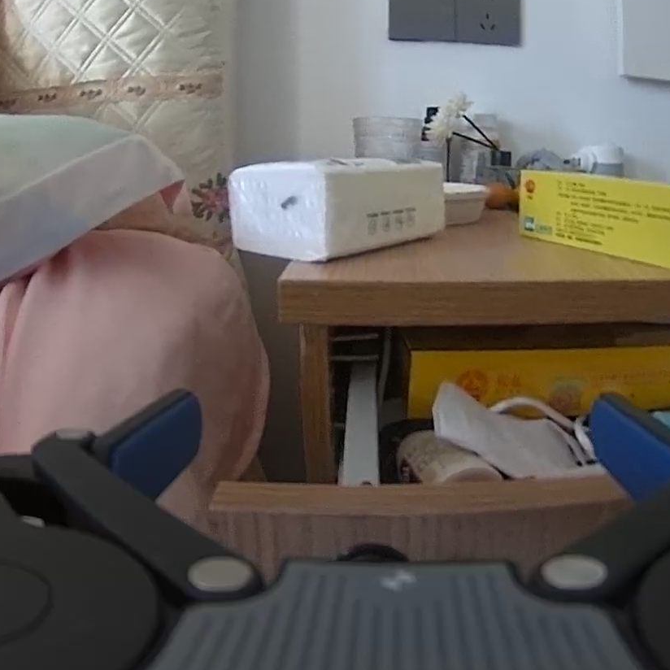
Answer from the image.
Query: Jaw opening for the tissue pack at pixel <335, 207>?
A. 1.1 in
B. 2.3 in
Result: B
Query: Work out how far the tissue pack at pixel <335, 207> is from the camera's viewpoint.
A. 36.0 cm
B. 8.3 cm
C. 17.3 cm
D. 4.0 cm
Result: A
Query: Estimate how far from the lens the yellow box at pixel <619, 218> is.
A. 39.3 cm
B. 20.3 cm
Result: A
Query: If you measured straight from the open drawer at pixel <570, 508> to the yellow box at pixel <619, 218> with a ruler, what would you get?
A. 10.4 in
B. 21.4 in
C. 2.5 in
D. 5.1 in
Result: A
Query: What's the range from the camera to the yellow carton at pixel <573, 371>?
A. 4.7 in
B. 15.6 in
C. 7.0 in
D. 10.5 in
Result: B
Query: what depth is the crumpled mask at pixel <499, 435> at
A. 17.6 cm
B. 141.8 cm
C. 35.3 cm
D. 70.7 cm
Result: C
